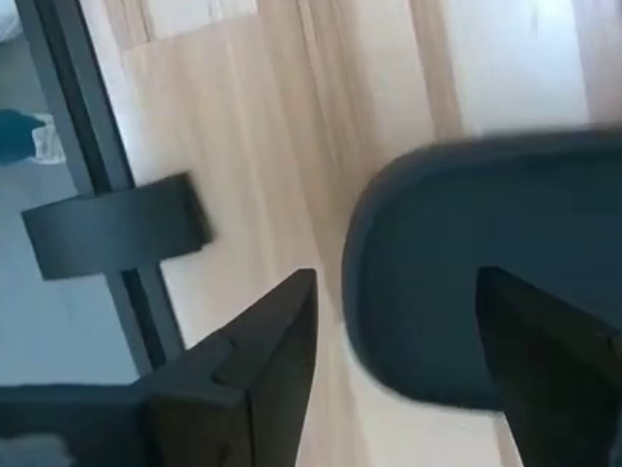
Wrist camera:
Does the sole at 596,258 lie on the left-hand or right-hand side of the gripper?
right
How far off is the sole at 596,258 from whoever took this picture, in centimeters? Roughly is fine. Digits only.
12
